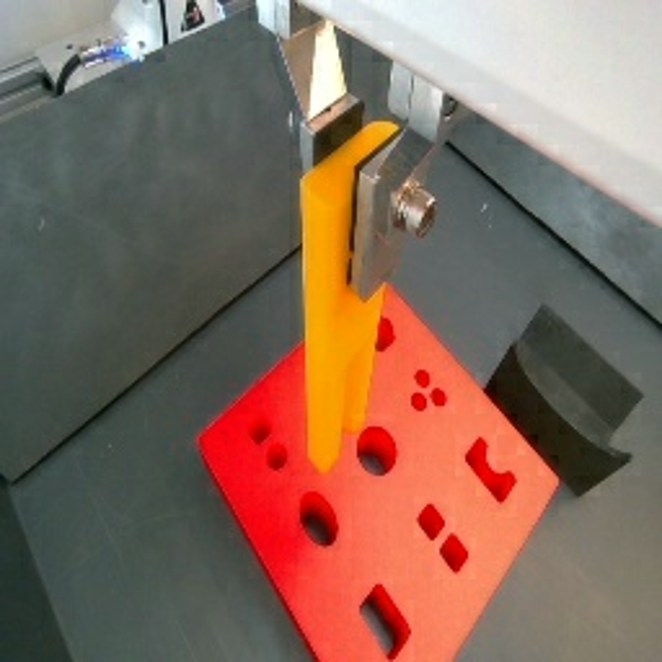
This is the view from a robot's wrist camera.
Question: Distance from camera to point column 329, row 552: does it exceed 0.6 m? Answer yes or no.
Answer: no

